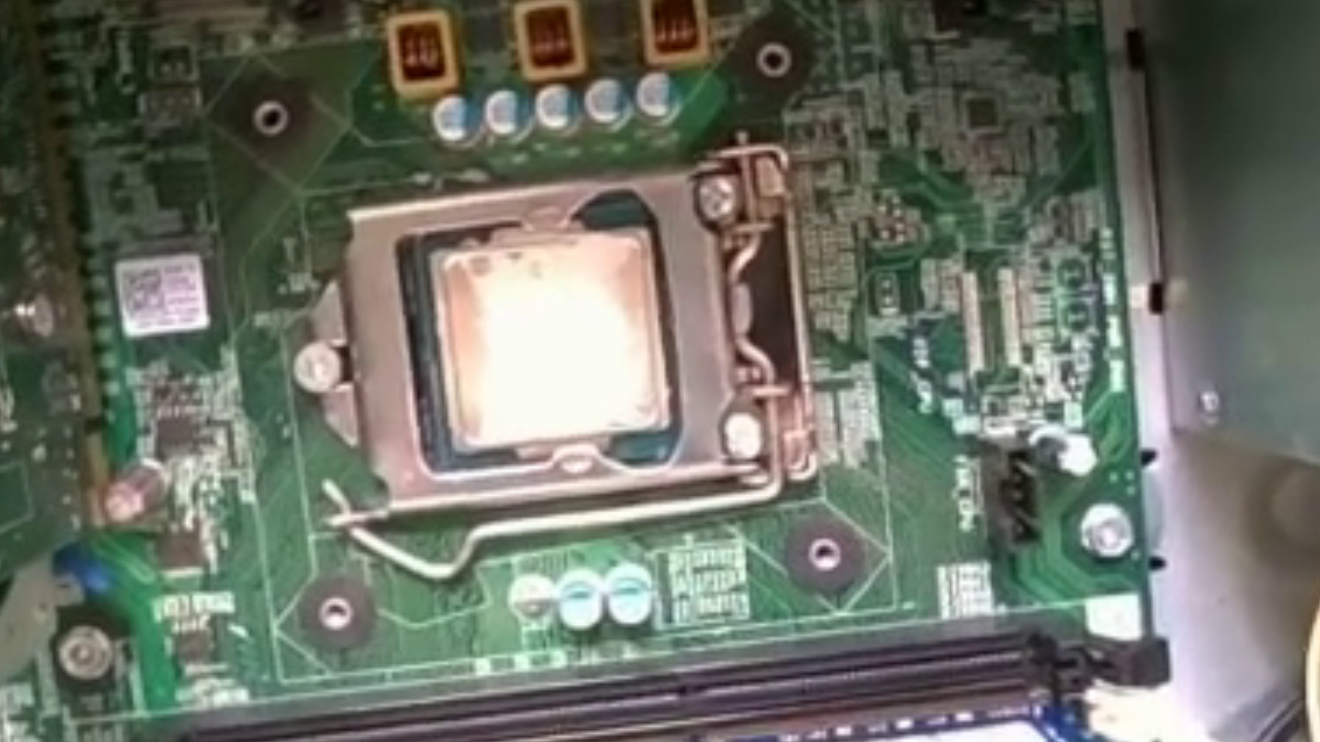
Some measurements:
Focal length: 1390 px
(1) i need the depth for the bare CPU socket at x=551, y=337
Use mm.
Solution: around 204mm
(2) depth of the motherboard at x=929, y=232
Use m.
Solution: around 0.208m
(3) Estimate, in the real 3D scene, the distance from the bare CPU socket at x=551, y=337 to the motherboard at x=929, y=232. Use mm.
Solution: around 59mm
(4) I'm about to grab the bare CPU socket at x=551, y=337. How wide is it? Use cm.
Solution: around 3.2cm
